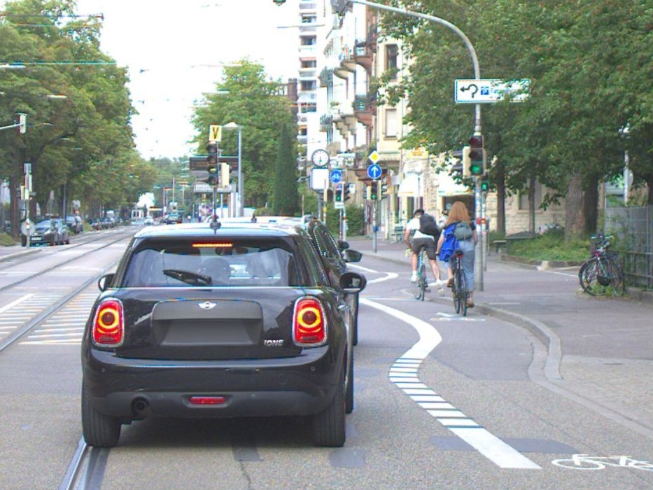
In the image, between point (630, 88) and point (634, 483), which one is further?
point (630, 88)

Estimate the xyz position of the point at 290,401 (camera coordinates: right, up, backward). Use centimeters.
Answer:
(-22, -96, -1480)

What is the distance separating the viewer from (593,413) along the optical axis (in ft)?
61.8

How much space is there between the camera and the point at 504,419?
59.2ft

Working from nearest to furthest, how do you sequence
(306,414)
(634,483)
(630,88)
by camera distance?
(634,483), (306,414), (630,88)

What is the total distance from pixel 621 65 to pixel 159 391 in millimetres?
19649

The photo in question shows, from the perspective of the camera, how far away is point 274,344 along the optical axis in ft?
49.0

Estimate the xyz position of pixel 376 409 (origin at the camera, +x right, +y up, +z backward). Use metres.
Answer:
(0.38, -1.26, -18.48)

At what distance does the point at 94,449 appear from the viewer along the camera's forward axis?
15.6 meters

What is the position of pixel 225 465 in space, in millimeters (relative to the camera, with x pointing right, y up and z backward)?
(-608, -1326, -14508)

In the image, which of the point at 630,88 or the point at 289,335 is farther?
the point at 630,88

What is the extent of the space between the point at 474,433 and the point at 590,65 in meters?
17.4

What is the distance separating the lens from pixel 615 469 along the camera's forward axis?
1481cm

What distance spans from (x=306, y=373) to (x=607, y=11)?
19.3 m

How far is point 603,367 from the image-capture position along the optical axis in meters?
23.8

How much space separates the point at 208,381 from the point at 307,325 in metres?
0.70

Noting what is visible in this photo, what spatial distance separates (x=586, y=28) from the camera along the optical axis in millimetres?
36369

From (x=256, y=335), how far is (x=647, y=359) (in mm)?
10774

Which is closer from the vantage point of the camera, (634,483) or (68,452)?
(634,483)

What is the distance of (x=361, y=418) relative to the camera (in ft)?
58.0

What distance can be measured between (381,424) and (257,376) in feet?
8.96

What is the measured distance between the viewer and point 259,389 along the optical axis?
1481 centimetres

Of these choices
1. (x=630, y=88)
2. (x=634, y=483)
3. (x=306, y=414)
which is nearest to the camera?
(x=634, y=483)
